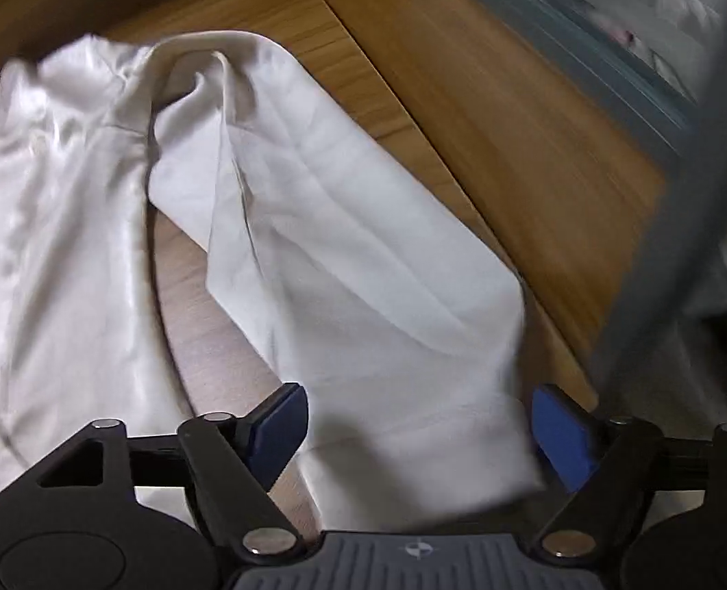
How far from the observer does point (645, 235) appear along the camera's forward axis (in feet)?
0.396

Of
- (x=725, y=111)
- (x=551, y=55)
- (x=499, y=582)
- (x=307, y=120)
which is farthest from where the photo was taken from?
(x=307, y=120)

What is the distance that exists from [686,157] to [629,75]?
0.087 ft

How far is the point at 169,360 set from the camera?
0.248 m

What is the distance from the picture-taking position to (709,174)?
0.284ft

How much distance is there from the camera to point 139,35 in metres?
0.457

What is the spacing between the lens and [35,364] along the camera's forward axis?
26.9 centimetres

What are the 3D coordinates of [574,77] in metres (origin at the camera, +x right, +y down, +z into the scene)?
(0.057, -0.060, 0.122)

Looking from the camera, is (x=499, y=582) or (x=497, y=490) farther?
(x=497, y=490)

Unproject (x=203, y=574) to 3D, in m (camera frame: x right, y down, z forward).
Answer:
(-0.019, 0.032, 0.051)

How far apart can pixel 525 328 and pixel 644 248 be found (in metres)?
0.100

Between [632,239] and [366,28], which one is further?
[366,28]

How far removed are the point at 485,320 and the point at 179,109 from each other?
268 millimetres

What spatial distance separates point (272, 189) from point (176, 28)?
300 mm

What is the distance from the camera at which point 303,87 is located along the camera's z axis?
1.059ft

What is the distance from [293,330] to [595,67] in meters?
0.160

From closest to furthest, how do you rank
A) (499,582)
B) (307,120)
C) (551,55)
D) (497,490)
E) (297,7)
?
1. (499,582)
2. (551,55)
3. (497,490)
4. (307,120)
5. (297,7)

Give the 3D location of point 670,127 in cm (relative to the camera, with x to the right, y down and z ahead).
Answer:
(6.8, -3.7, 9.4)

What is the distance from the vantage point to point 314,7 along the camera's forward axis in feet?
1.306

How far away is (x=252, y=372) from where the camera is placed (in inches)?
9.22

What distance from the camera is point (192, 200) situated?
294mm

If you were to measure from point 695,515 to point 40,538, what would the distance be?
0.087 meters

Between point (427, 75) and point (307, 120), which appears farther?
point (307, 120)
